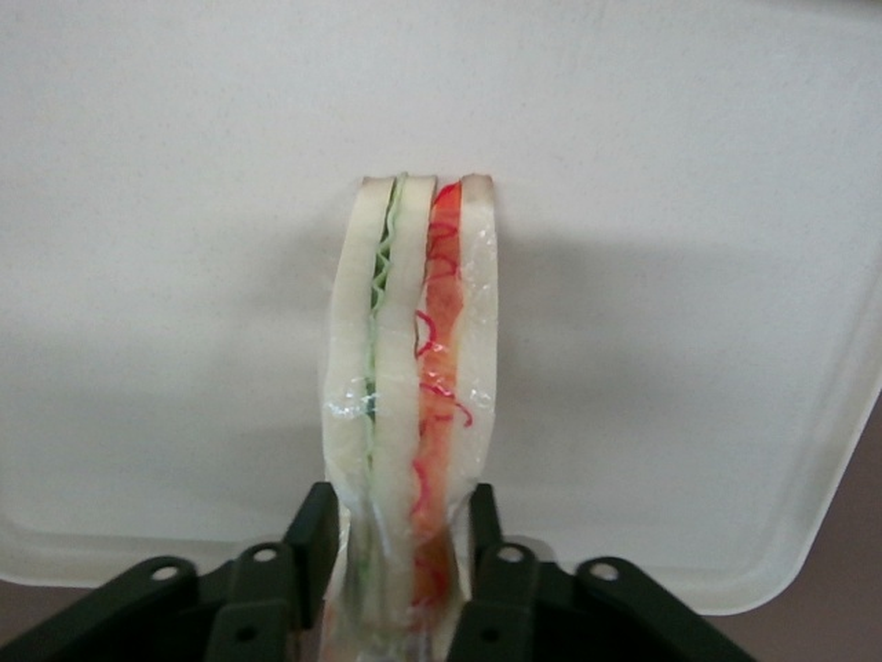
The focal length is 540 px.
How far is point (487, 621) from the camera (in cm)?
8.9
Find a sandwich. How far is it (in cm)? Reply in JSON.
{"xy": [415, 385], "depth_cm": 14.8}
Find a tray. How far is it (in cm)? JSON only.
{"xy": [166, 276], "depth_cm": 19.5}
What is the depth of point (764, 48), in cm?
18.1
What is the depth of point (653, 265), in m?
0.20
